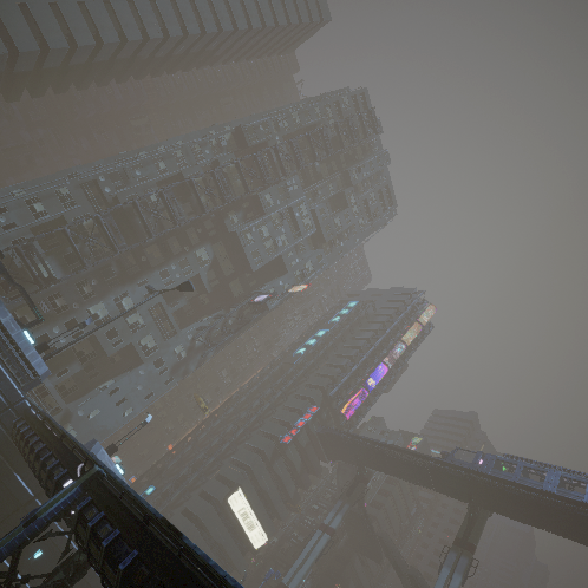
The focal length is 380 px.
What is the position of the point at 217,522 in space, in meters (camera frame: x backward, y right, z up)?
(-46.07, -9.90, -29.47)

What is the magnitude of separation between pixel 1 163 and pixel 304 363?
199ft

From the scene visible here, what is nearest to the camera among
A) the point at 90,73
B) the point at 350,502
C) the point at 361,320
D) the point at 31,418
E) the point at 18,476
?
the point at 31,418

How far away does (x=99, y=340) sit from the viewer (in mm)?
39339

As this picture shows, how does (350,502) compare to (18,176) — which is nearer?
(350,502)

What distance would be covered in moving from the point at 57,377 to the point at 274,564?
47.3m

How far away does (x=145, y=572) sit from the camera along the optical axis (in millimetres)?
9039

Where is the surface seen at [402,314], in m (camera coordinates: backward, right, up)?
(-76.14, 20.88, -4.37)

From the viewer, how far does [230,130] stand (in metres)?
53.4

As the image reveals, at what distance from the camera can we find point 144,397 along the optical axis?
1681 inches

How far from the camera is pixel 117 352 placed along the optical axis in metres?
45.0

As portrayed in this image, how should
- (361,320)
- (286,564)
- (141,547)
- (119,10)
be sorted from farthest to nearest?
(361,320) > (286,564) > (119,10) > (141,547)

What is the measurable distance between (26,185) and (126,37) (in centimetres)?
2046

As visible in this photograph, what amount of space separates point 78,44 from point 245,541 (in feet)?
208

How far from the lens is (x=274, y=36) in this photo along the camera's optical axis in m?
65.5

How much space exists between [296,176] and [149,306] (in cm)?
2969

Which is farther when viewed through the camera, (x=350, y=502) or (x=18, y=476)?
(x=350, y=502)

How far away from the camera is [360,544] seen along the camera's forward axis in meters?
61.9

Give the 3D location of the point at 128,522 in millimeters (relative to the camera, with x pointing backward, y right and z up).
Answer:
(-10579, -5017, -6897)

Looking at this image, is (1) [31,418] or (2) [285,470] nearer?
(1) [31,418]

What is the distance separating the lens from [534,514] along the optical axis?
40.0 meters

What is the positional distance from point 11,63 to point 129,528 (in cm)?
4711

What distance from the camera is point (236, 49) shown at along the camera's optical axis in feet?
205
